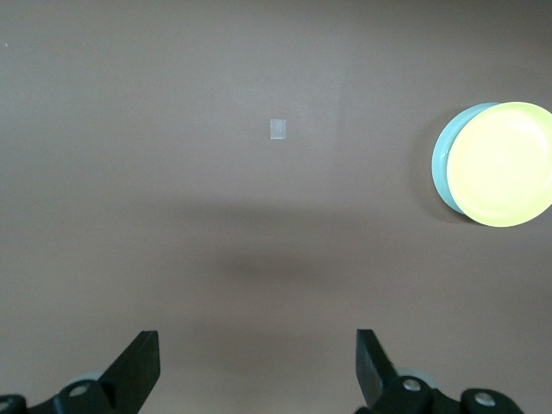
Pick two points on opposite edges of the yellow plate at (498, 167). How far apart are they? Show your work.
Real size ≈ 18.3 cm
Edge pixels: (499, 104), (499, 226)
Apparent size = 226 - 104 = 122 px
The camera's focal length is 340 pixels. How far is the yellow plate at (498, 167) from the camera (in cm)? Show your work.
Depth = focal length · real size / apparent size = 340 · 18.3 / 122 = 51.0 cm
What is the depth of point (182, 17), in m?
0.492
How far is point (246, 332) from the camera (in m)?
0.577
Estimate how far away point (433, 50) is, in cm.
49.9
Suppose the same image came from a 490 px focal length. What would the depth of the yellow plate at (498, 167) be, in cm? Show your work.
Depth = focal length · real size / apparent size = 490 · 18.3 / 122 = 73.5 cm
